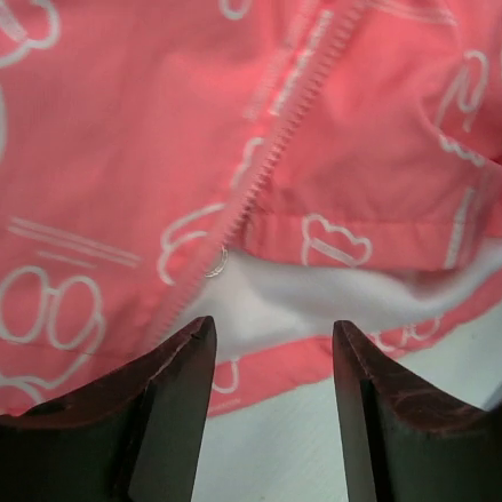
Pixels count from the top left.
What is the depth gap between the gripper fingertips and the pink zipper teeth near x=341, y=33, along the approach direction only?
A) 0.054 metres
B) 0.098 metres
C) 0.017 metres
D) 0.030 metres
B)
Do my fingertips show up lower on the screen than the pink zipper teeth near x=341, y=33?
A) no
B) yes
B)
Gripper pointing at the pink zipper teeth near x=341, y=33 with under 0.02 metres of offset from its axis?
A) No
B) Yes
A)
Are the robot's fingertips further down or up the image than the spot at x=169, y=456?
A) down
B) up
B)
